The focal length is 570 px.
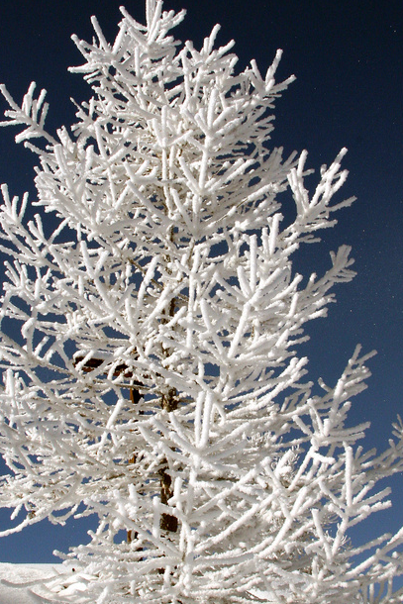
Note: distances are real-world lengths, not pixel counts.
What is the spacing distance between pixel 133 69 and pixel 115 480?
4.08 meters

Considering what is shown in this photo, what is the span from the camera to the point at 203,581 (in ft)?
12.7

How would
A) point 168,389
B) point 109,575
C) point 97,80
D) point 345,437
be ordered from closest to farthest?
1. point 345,437
2. point 109,575
3. point 168,389
4. point 97,80

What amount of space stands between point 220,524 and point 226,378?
210 centimetres

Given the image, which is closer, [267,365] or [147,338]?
[267,365]

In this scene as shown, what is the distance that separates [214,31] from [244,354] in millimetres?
4200

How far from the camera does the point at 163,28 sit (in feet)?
20.0

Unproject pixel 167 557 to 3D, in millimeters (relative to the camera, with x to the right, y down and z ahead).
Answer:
(-199, 1513, 3340)

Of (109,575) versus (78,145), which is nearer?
(109,575)

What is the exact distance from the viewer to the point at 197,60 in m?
5.91

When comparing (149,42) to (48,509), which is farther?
(149,42)

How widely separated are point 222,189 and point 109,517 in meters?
3.38

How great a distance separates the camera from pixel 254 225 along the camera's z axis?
5576 mm

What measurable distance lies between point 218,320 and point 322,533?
1402 millimetres

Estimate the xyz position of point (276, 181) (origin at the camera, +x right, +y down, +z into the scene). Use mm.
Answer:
(791, -1267, 5999)

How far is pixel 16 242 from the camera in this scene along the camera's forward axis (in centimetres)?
558

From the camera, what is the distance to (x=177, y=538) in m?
4.01

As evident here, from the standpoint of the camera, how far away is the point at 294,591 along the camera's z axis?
378cm

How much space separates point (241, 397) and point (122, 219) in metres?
2.27

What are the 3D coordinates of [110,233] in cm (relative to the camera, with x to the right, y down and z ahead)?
(-84, -64, 525)

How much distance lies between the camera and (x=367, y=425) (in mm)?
3620

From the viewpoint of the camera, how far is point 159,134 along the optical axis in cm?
570

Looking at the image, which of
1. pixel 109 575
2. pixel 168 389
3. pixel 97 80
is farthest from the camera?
pixel 97 80
